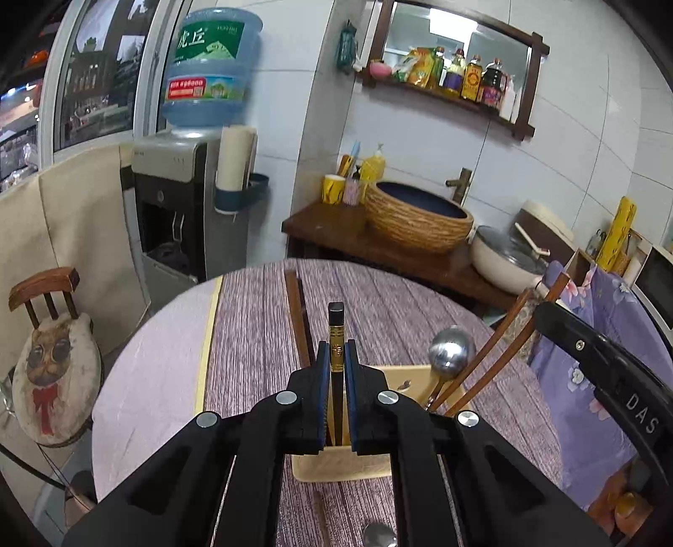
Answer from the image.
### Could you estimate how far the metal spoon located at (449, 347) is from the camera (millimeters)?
212 millimeters.

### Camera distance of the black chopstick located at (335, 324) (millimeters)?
116 millimeters.

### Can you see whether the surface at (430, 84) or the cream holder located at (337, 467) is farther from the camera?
The surface at (430, 84).

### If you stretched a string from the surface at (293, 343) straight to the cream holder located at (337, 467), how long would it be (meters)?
0.230 meters.

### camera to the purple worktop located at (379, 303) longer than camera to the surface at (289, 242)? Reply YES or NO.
NO.

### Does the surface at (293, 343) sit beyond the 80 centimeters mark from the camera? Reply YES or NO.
NO.

